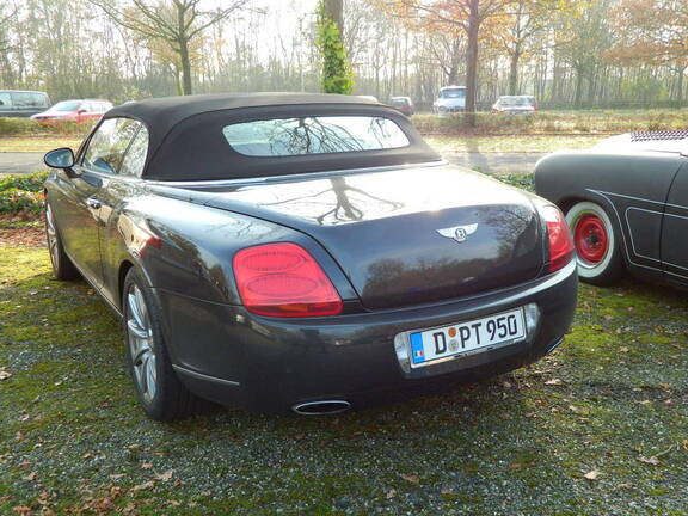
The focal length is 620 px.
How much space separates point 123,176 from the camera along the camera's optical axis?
3361mm

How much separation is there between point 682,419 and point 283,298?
1.85 meters

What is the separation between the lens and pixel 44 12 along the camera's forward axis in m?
46.1

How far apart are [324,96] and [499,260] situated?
5.66 feet

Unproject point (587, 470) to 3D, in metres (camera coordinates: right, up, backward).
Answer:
(0.92, -0.80, -2.36)

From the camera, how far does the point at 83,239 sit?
12.7ft

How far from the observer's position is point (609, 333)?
3737 mm

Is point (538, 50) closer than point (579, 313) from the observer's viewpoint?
No

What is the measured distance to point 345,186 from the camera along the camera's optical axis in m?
2.71

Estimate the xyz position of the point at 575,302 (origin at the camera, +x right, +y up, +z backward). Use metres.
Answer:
(1.00, -0.19, -2.71)

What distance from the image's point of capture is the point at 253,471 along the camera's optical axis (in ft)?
7.95

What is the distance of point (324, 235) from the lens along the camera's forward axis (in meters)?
2.20

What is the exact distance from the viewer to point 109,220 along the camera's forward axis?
3.21 meters

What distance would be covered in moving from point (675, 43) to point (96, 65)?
3679 cm

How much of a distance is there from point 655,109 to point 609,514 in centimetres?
4931

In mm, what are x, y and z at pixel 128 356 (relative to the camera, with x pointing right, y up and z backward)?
(-1044, -477, -3017)

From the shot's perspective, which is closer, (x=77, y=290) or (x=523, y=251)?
(x=523, y=251)

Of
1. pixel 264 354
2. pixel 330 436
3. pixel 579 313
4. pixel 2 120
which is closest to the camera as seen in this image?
pixel 264 354

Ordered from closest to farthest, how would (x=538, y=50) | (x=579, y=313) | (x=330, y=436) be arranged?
(x=330, y=436)
(x=579, y=313)
(x=538, y=50)

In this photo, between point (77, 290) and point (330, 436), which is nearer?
point (330, 436)

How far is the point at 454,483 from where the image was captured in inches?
90.6

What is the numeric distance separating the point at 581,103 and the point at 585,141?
35.8 metres

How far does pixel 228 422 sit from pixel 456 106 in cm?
3179
